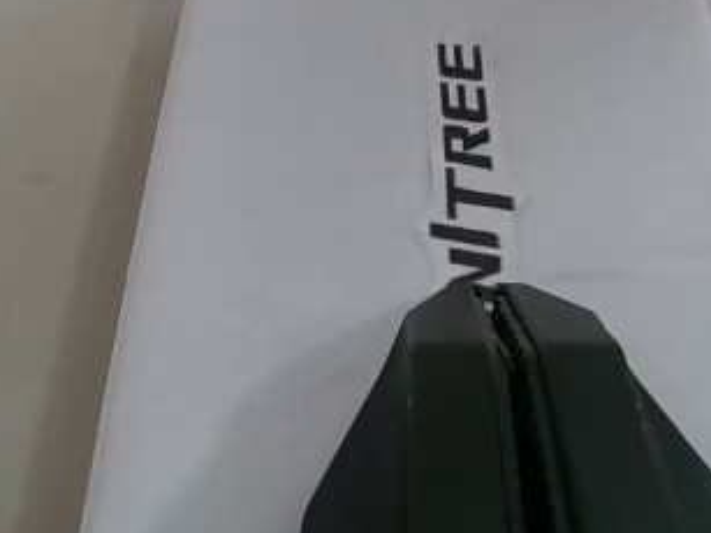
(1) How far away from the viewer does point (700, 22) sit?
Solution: 5.2 inches
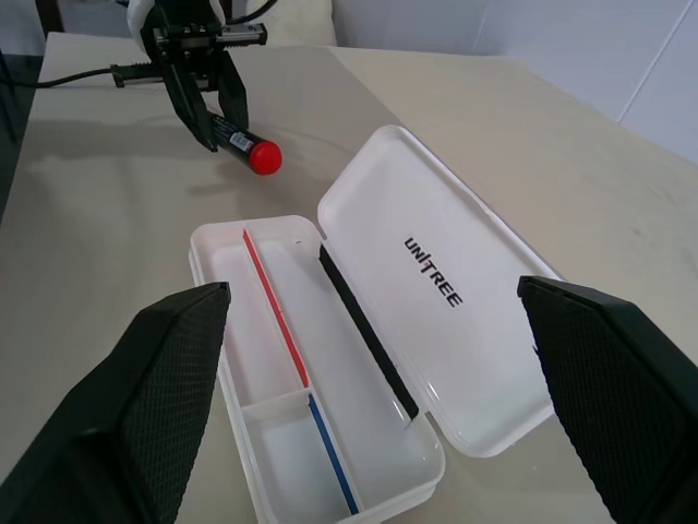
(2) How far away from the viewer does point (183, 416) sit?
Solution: 2.9 inches
